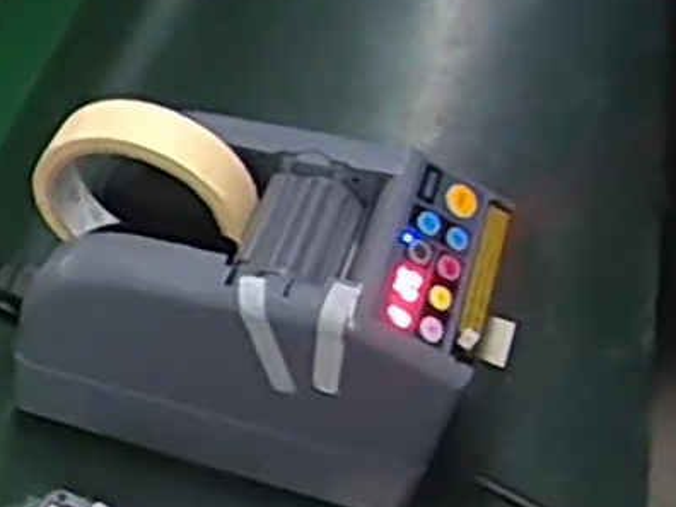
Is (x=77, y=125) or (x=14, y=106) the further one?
(x=14, y=106)

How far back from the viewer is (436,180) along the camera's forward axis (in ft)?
1.666

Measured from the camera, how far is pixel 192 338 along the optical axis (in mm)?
484

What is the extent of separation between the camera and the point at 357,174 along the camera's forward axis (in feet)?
1.681

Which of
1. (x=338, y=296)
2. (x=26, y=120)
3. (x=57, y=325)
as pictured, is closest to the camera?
(x=338, y=296)

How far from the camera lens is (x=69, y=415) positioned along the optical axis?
21.91 inches

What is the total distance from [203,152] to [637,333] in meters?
0.284

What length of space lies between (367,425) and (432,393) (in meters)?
0.040

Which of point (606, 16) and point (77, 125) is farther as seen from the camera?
point (606, 16)

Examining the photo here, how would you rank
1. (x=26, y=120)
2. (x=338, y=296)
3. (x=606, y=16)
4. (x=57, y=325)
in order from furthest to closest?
(x=606, y=16) > (x=26, y=120) > (x=57, y=325) > (x=338, y=296)

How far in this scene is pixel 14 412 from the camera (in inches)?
22.53

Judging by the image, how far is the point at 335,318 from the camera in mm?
455

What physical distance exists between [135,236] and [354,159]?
0.333 feet

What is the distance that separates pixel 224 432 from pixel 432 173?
150 mm

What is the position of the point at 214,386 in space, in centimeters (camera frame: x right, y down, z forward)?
(-5.4, 5.8, 50.6)

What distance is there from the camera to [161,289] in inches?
18.41

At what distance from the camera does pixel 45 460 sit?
1.875ft

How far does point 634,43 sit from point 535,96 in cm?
10.9

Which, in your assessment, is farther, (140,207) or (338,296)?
(140,207)

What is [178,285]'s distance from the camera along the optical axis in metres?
0.466

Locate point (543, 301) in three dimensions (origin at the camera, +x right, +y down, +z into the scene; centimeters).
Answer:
(11.1, 2.6, 63.2)

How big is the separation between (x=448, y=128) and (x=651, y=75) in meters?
0.253

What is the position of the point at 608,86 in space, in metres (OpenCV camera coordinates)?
(0.202, -0.125, 0.881)
